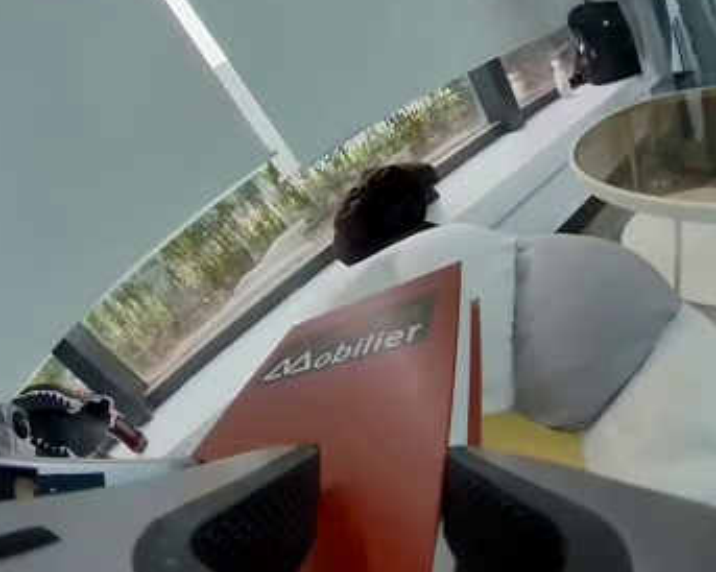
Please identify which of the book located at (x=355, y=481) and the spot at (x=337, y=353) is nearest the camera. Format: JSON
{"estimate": "book located at (x=355, y=481)"}

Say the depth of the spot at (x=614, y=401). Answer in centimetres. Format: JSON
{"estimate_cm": 35.2}

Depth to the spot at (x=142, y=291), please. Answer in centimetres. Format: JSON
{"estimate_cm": 90.4}

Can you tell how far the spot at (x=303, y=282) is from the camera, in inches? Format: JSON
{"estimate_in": 39.1}

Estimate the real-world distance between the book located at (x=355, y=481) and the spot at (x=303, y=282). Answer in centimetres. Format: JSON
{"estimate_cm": 90.4}

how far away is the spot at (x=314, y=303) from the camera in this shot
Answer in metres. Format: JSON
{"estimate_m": 0.646}

